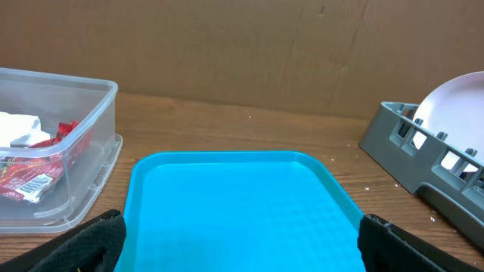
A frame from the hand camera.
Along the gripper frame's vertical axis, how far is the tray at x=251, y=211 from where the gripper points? Down 16 cm.
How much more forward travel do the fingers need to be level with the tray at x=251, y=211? 18 cm.
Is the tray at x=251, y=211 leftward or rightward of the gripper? Right.
